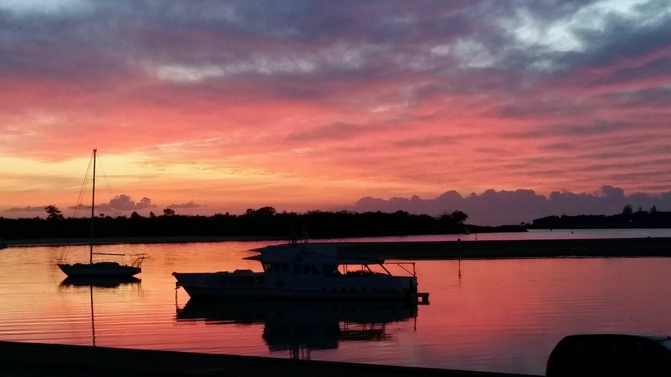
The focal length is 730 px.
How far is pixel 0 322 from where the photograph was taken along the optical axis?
149 ft

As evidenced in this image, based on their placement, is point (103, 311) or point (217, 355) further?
point (103, 311)

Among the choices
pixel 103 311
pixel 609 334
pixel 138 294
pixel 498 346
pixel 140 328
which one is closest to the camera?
pixel 609 334

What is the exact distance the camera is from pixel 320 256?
186 feet

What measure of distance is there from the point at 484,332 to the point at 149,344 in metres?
17.5

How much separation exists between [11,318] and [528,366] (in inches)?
1334

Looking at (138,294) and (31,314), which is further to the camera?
(138,294)

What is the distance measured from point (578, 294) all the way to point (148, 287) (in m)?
41.8

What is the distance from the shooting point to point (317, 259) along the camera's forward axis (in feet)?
186

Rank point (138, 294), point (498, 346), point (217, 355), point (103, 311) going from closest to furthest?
point (217, 355), point (498, 346), point (103, 311), point (138, 294)

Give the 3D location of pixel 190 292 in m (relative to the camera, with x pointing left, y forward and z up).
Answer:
(11.55, 58.25, -8.26)

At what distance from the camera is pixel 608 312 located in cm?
4750

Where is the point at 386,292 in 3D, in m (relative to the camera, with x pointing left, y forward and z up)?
(-3.81, 54.75, -7.75)

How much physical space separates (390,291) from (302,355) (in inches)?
856

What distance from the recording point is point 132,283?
7925 cm

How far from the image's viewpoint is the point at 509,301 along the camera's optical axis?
55.3 m

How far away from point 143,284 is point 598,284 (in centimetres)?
4580

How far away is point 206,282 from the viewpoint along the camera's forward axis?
2277 inches

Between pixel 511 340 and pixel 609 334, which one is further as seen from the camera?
pixel 511 340

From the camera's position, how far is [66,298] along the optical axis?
63312 mm

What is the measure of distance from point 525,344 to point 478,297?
23.3 m

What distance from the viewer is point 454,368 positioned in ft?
93.9

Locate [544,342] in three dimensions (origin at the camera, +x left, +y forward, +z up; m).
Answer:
(-10.17, 35.66, -7.49)
